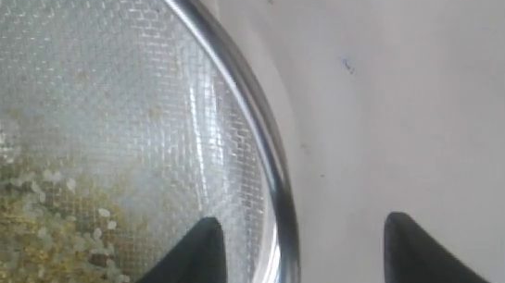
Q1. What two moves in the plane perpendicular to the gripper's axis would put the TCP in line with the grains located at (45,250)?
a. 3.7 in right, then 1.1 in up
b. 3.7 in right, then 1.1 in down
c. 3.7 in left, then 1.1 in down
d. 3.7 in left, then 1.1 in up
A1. c.

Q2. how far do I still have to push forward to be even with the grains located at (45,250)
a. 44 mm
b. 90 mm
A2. a.

